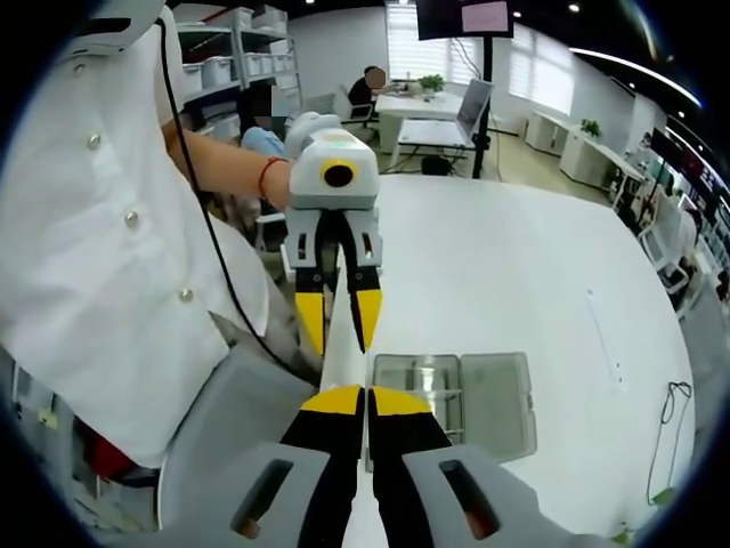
the spot at 423,152 z distance from camera (millimetres) = 2216
nearer of the spot at 347,121 and the spot at 341,198 = spot at 341,198
distance the spot at 404,373 to the spot at 341,198 (millimetres) = 263
viewer distance to the spot at 404,373 (millimetres) = 337
the spot at 337,296 depth value (millimetres) = 440
farther from viewpoint the spot at 267,164 vs the spot at 337,372 = spot at 337,372
